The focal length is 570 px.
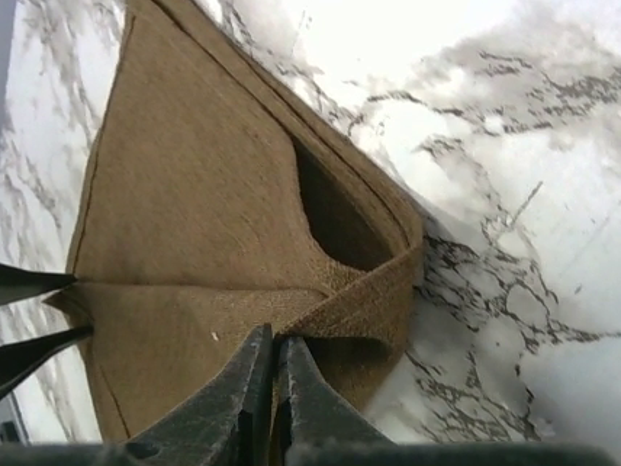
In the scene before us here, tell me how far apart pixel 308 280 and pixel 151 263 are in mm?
126

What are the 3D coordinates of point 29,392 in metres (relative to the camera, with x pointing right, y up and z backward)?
(-0.253, -0.144, -0.497)

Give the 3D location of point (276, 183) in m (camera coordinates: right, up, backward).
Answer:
(-0.013, 0.018, -0.215)

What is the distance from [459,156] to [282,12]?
0.322 feet

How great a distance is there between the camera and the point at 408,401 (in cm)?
17.4

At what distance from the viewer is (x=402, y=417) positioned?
0.175m

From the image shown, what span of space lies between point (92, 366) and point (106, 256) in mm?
78

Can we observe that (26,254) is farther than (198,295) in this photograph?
Yes

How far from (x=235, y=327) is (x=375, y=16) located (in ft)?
0.414

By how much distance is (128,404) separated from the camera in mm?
319

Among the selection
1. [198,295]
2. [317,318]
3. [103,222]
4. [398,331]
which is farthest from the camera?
[103,222]

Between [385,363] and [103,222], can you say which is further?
[103,222]

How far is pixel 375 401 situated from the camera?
0.184 meters

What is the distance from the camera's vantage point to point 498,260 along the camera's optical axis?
151 mm

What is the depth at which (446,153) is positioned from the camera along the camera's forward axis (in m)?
0.163

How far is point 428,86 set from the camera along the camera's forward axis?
168 millimetres

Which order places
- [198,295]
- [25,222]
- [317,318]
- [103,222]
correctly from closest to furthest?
[317,318] → [198,295] → [103,222] → [25,222]

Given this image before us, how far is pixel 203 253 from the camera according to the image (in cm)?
25.6

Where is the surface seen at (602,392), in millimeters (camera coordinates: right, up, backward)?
(68, -37, -131)

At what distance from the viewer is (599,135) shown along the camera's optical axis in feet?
0.432

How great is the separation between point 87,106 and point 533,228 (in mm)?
311

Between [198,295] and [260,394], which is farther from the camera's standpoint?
[198,295]

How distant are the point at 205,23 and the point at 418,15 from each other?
117mm
